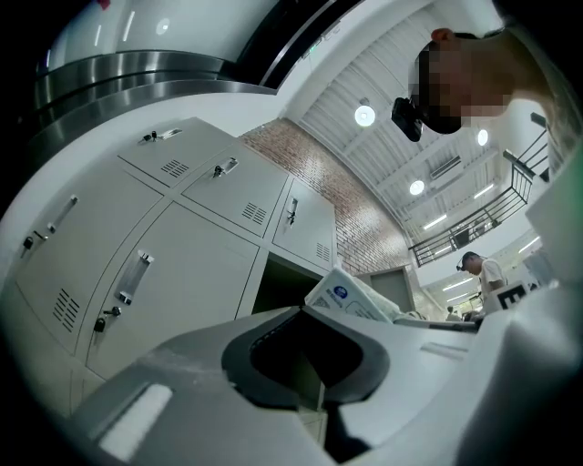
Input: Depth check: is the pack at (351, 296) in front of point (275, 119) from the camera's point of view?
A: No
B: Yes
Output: B
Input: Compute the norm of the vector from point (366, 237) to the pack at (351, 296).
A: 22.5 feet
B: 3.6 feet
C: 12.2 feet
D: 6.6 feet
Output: D
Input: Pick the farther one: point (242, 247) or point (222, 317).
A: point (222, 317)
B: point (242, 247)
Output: B
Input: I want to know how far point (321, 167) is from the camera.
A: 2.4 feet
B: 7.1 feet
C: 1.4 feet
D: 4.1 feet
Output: B
